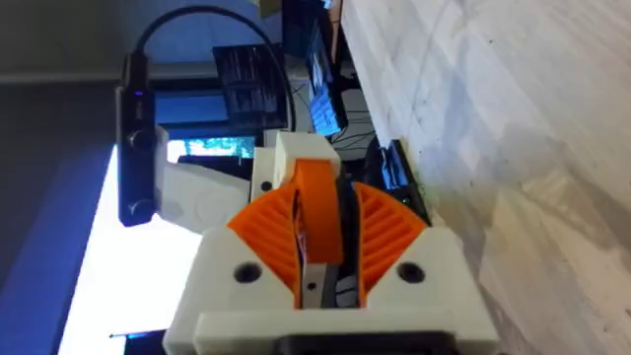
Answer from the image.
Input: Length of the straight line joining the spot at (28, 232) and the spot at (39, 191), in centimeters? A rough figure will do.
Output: Around 37 centimeters
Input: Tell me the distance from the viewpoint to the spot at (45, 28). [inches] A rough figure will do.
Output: Around 123 inches
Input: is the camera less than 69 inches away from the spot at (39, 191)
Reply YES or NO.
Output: NO
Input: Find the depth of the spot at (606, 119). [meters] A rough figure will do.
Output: Around 0.19 meters
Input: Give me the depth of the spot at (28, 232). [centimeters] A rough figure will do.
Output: Around 268 centimeters
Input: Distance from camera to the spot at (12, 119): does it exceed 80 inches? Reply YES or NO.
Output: YES
